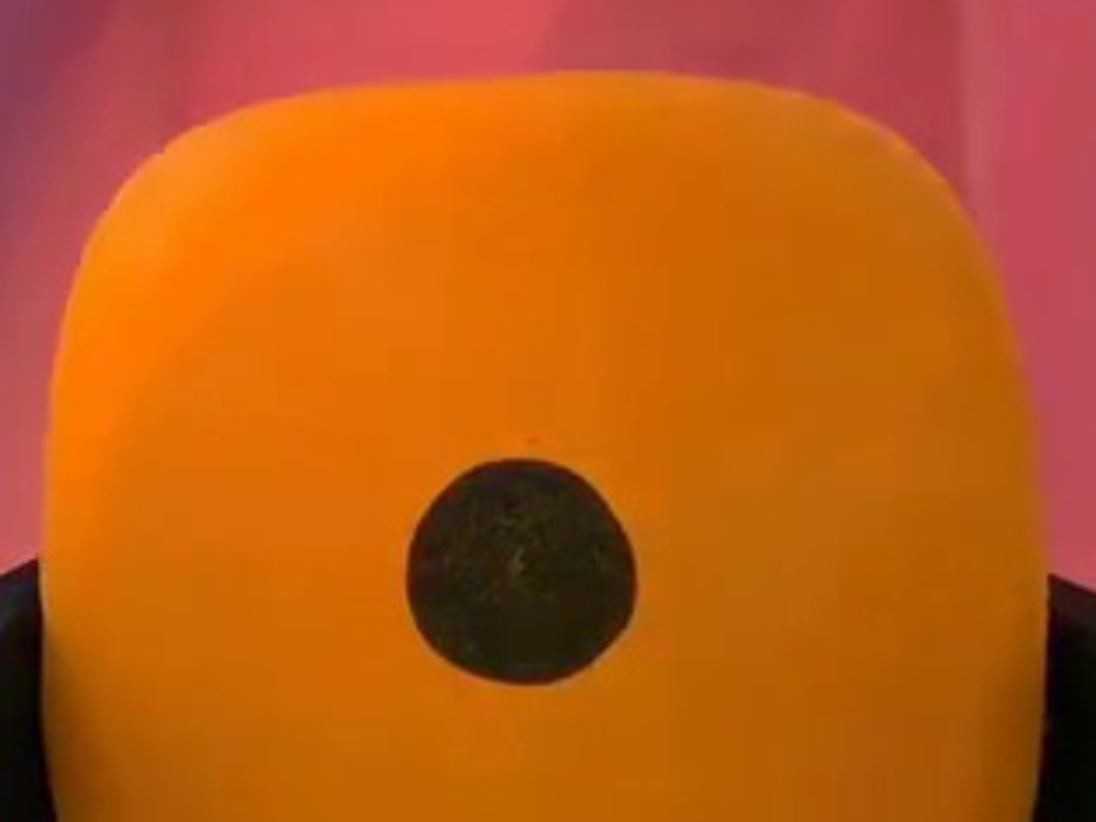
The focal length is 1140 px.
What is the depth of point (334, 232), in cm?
8.9
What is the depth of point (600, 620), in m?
0.086
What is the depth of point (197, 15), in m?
0.268
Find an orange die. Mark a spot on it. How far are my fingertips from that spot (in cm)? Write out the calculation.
Where the fingertips would meet: at (503, 601), depth ~ 11.0 cm
Orange die: at (533, 533), depth ~ 8.6 cm
Ahead = object depth - fingertip depth = 8.6 - 11.0 = -2.4 cm
Right of the fingertips ~ 0.0 cm
Down from the fingertips ~ -0.9 cm
Distance = sqrt(ahead**2 + right**2 + down**2) = sqrt((-2.4)**2 + 0.0**2 + (-0.9)**2) = 2.6 cm
